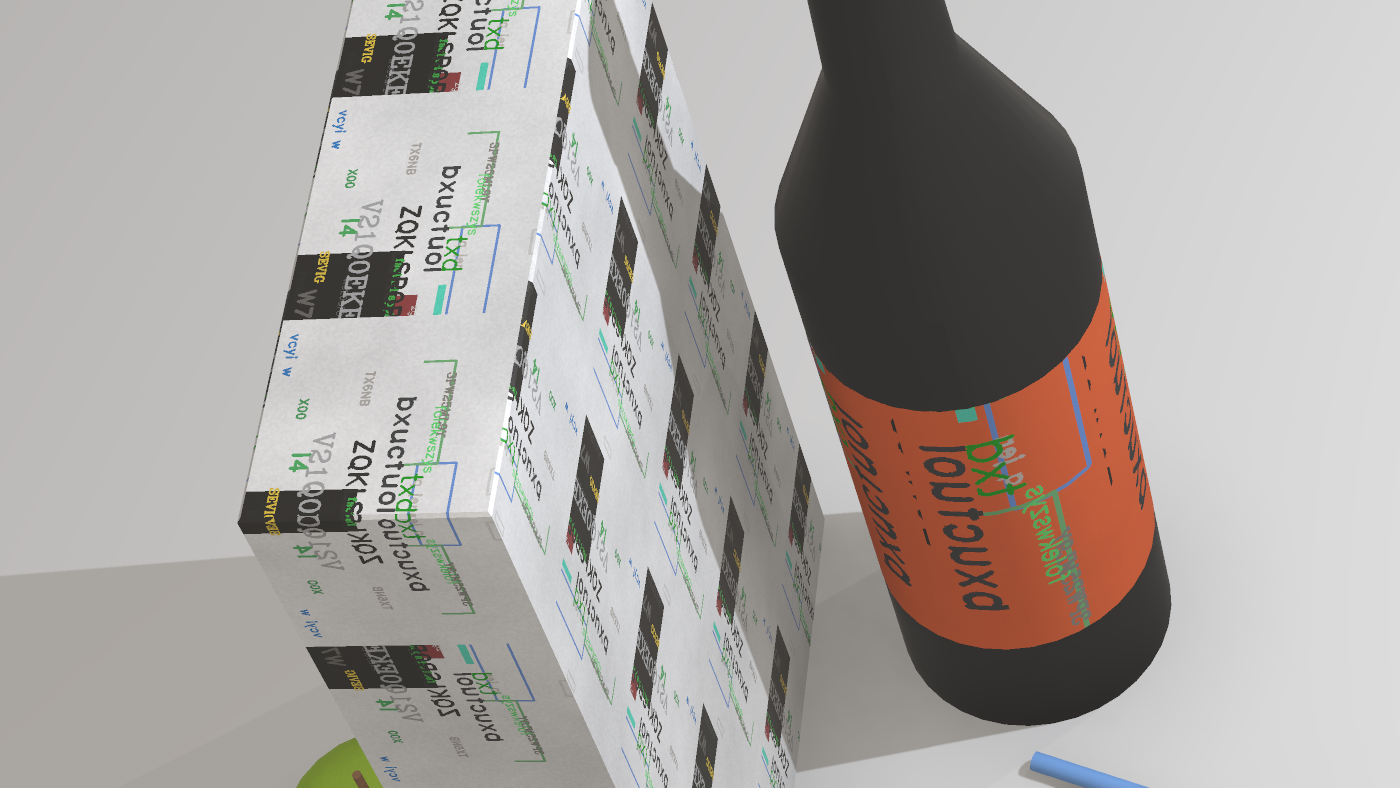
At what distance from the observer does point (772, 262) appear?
1.17 meters

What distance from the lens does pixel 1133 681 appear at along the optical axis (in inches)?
41.60

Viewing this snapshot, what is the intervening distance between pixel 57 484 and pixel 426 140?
36.4 cm

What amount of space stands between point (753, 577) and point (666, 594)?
3.70 inches

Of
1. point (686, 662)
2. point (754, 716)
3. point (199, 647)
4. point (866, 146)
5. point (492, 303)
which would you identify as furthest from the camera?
point (199, 647)

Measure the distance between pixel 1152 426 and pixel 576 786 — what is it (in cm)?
28.9

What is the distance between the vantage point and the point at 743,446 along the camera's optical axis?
1.01 m

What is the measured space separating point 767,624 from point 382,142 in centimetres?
23.2

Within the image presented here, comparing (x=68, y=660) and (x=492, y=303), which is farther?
(x=68, y=660)

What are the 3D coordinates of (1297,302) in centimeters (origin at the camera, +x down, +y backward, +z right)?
(-2.7, -112.1, 17.4)

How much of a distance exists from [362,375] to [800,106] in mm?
411

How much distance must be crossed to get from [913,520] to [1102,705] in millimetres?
104

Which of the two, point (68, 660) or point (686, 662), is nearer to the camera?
point (686, 662)

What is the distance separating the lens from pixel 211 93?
126.4 cm

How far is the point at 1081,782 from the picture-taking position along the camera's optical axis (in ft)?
3.40

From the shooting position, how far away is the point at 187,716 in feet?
3.67

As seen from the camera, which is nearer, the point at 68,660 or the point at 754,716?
the point at 754,716

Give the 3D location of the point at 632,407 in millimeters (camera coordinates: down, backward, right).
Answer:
(3, -902, -16)

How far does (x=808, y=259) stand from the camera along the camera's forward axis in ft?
3.02

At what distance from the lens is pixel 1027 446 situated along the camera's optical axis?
0.95 meters

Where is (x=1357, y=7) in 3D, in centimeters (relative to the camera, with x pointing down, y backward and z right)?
(-11.9, -118.2, 20.2)

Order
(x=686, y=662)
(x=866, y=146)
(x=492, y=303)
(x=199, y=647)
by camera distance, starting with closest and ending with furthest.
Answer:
(x=492, y=303), (x=866, y=146), (x=686, y=662), (x=199, y=647)

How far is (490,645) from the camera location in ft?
2.73
